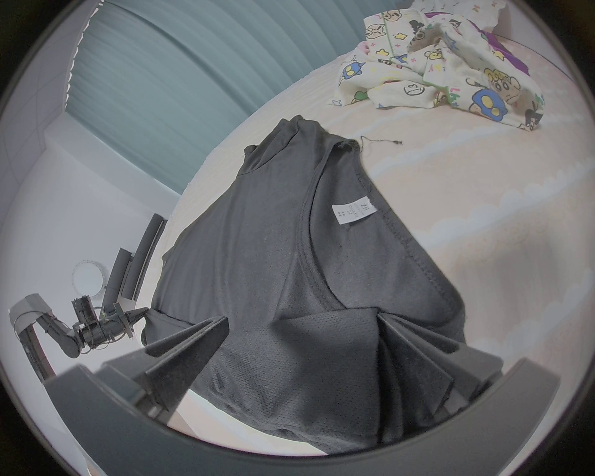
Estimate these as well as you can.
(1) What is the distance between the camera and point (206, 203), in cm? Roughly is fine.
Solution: 42
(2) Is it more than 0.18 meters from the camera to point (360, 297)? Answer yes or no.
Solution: no
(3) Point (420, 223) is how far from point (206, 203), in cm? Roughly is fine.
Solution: 48
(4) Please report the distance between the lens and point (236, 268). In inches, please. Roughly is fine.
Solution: 7
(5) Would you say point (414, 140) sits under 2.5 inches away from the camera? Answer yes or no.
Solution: no
